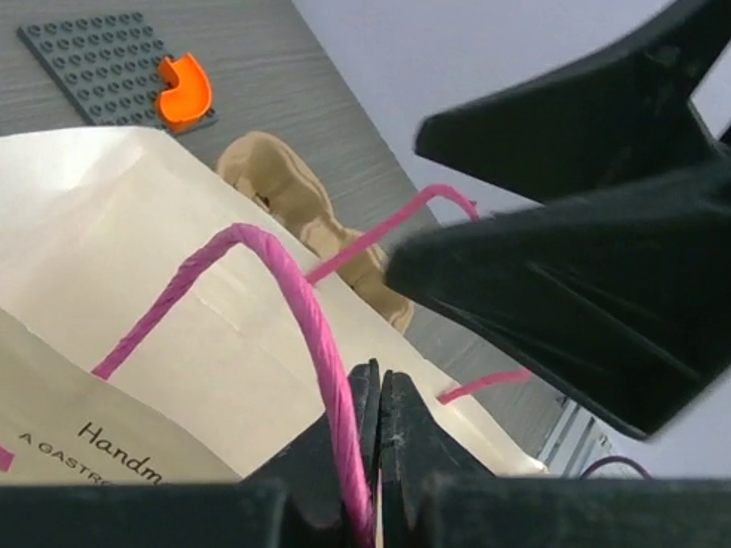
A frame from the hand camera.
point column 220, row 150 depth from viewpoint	63 centimetres
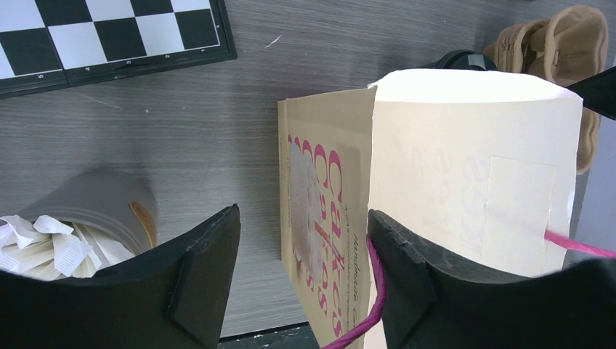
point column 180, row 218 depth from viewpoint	36 centimetres
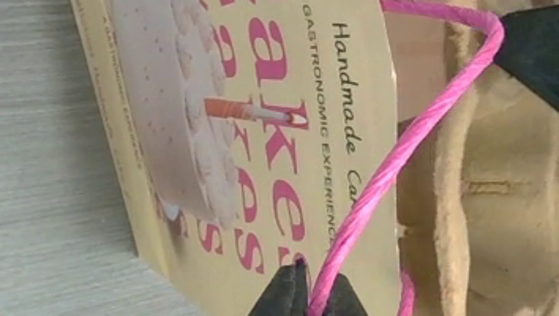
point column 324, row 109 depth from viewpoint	20 centimetres
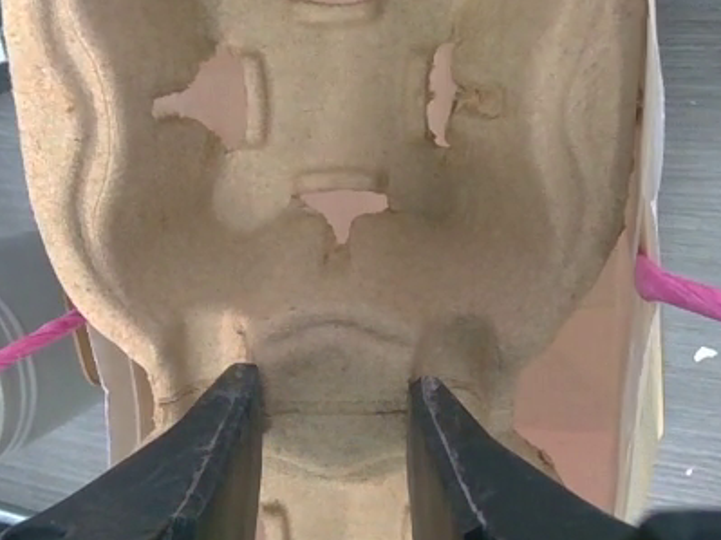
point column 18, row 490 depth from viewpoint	55 centimetres
